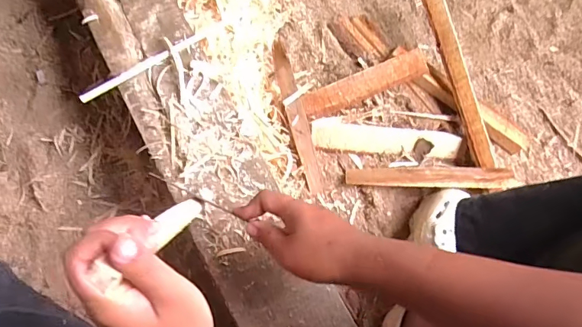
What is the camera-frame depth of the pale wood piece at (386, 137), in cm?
65.3
